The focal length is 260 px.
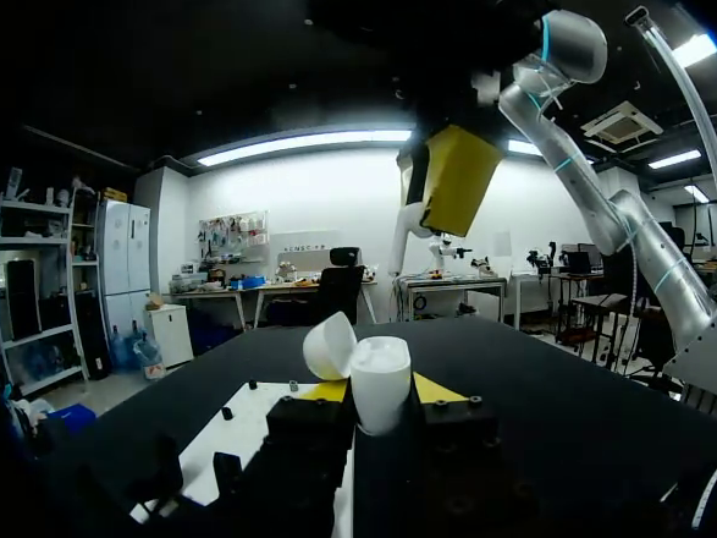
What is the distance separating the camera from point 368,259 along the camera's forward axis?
10.150ft

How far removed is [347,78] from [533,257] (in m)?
3.095

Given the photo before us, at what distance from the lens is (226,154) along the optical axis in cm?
280.9

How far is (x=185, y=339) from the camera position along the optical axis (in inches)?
89.34

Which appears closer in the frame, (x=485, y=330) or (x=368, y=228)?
(x=485, y=330)

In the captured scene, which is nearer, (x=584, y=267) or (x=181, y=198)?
(x=584, y=267)

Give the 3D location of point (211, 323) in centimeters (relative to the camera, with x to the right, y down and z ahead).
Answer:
(-197.0, 69.4, 298.6)

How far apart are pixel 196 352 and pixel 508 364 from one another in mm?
3139

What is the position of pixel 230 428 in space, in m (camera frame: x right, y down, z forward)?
(-0.137, 0.160, 0.204)

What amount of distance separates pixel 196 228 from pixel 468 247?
12.607 ft

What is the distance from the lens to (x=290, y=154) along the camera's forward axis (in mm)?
3245

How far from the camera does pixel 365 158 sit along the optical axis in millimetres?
3182

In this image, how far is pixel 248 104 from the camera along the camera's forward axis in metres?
2.711

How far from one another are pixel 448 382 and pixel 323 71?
10.852 feet

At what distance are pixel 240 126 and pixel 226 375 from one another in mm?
3508

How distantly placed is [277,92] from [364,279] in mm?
2626

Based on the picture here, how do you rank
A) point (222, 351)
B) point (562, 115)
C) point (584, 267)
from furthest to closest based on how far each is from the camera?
point (562, 115), point (584, 267), point (222, 351)

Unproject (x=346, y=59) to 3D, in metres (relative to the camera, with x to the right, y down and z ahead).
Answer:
(-0.218, -2.405, 2.237)

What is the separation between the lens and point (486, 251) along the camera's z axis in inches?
117.94

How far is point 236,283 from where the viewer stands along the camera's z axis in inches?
110.40

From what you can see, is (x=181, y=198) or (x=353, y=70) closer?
(x=353, y=70)

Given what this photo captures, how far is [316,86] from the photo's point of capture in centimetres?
260.3

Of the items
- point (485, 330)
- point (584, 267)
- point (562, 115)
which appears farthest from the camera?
point (562, 115)
